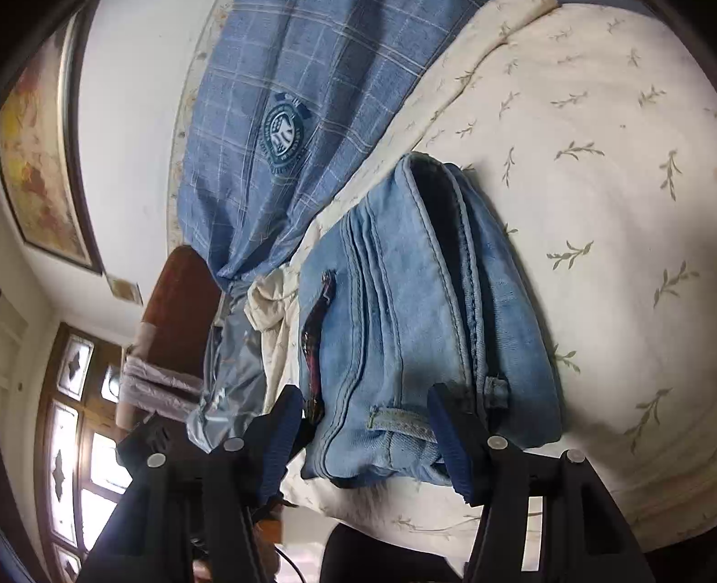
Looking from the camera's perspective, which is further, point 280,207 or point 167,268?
point 167,268

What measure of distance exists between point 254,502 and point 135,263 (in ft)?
5.750

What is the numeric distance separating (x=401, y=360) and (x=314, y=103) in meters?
0.438

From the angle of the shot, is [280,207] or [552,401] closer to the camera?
[552,401]

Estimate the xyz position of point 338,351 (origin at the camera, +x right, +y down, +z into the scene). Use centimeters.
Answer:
(-1.3, 4.0, 18.2)

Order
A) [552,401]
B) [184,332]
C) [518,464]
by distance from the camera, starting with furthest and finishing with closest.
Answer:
[184,332], [552,401], [518,464]

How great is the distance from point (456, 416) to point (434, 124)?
0.907ft

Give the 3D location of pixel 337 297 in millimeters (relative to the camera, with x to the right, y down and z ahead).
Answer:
(-15, 4, 197)

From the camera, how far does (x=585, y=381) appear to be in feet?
0.259

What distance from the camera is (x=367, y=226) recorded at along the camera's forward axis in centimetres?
17.7

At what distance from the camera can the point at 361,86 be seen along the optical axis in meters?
0.346

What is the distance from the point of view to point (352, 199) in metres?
0.411

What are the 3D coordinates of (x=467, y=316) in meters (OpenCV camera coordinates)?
(0.051, 0.011, 0.122)

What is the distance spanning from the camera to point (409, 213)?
147mm

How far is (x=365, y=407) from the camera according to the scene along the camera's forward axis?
0.149 m

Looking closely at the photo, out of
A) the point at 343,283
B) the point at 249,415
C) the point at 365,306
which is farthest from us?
the point at 249,415

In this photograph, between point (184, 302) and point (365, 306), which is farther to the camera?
point (184, 302)

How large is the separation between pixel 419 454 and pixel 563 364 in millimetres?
75

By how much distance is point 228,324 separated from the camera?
2.389 feet

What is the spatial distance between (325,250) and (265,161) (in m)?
0.413

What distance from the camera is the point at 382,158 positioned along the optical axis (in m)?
0.358

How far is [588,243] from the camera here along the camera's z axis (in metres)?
0.088

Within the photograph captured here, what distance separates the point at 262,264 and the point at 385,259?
58.7cm
